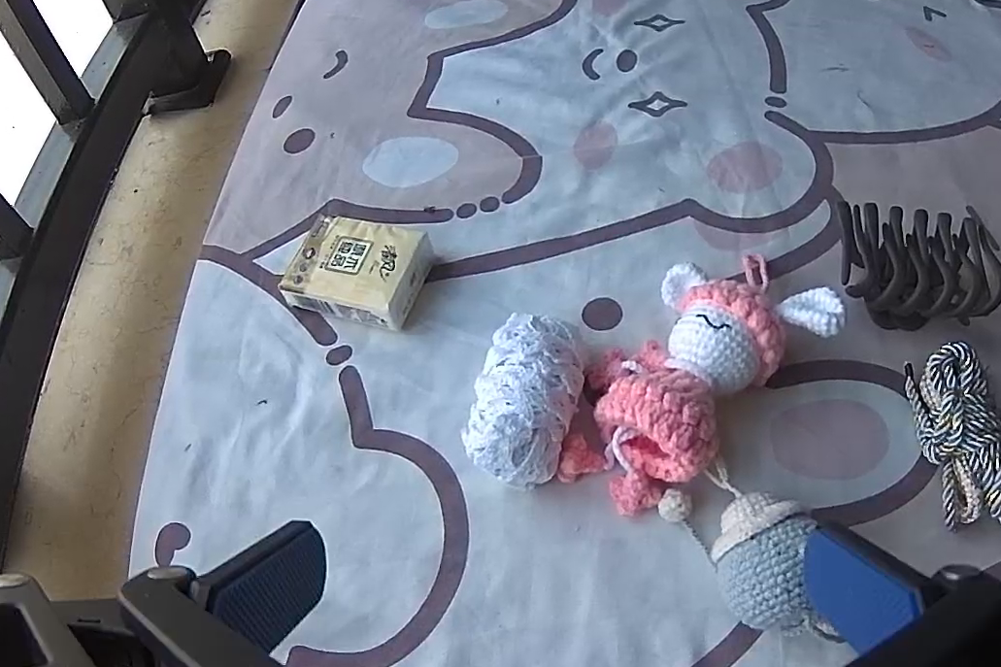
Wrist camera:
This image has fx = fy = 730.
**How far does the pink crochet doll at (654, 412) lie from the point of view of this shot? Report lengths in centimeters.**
Approximately 30.2 centimeters.

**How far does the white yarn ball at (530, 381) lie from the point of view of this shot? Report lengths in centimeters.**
Approximately 32.7 centimeters.

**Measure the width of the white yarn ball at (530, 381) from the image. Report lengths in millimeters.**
Something like 48 millimeters.

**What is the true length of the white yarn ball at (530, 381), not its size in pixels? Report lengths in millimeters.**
Looks like 81 millimeters.

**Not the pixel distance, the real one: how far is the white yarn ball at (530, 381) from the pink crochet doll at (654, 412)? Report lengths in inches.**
Around 2.4 inches.

